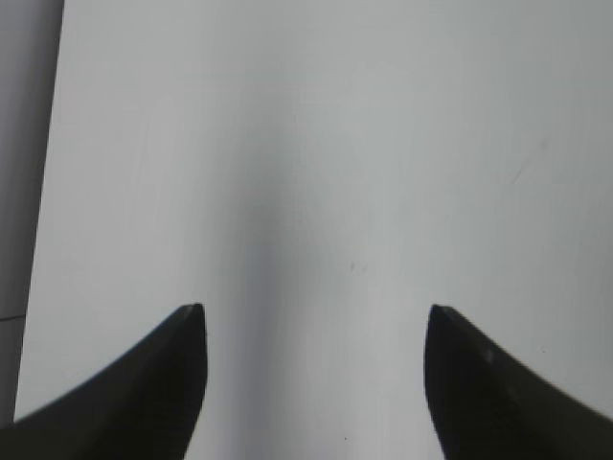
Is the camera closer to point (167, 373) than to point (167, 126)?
yes
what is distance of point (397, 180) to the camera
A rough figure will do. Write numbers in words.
thirty-six centimetres
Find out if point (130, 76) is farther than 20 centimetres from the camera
yes
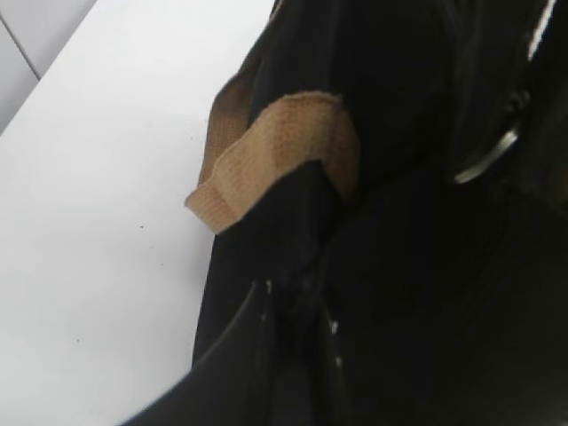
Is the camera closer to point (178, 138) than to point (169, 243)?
no
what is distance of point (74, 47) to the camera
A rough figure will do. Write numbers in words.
forty-two centimetres
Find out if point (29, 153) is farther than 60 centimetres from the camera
no
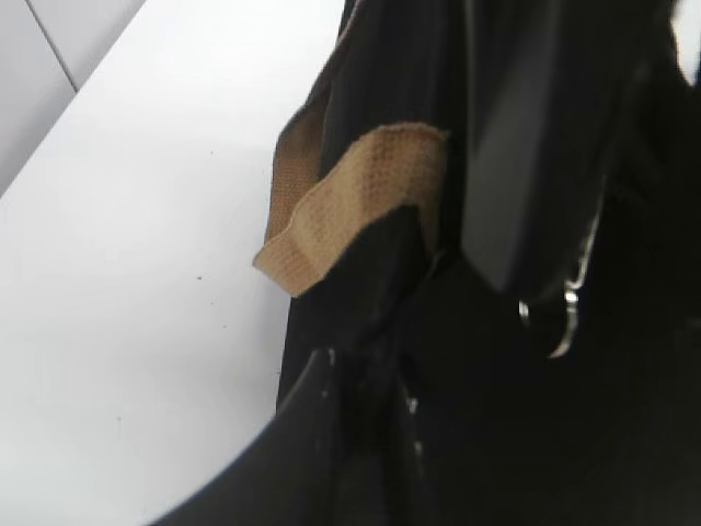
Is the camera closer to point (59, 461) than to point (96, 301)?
yes
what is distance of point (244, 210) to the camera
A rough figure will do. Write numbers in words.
thirty-five centimetres
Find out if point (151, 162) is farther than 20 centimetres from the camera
yes
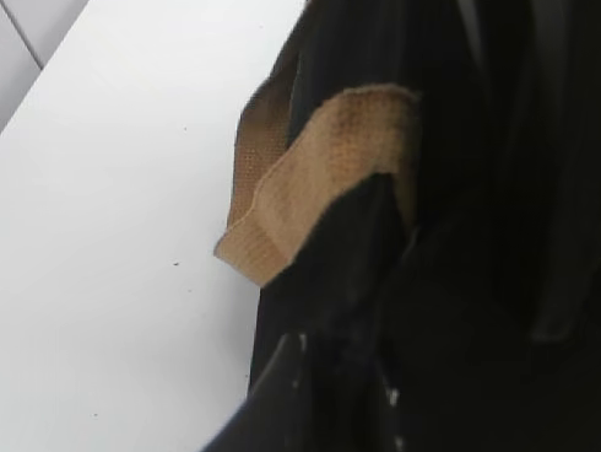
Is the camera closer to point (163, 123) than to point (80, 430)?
no
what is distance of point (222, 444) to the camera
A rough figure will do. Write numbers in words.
eight centimetres
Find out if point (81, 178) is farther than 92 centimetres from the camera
no
